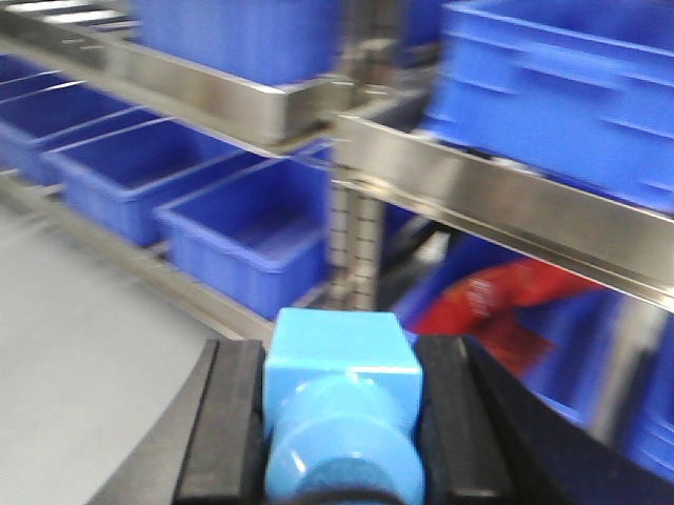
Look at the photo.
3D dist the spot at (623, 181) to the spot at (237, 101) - 0.593 m
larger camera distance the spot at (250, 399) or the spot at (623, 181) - the spot at (623, 181)
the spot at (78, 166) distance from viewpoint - 1.224 m
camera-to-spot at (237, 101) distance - 0.889 m
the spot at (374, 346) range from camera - 0.107 m
